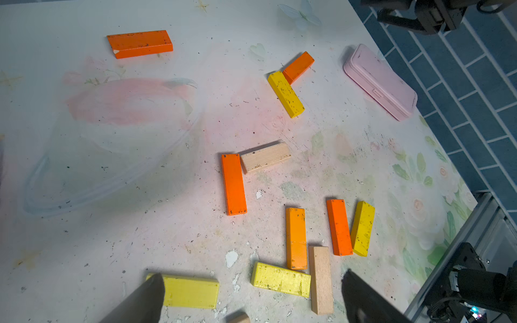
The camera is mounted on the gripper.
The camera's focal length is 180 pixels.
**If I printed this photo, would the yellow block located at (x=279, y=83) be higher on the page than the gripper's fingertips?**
Yes.

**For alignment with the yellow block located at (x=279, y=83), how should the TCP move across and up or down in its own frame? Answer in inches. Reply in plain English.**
The alignment correction needed for the yellow block located at (x=279, y=83) in the gripper frame is 1.9 inches to the right and 2.8 inches up.

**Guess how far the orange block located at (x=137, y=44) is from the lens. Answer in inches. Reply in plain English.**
Roughly 11.3 inches from the viewpoint.

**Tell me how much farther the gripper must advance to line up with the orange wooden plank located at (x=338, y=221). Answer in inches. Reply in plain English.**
7.1 inches in the pointing direction.

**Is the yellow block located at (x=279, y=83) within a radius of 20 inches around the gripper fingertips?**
Yes

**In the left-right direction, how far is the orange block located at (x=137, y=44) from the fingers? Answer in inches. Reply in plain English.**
Close to 7.2 inches to the left.

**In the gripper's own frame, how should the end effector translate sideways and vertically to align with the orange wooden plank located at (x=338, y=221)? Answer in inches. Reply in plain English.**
Move 5.8 inches to the right and 5.0 inches down.

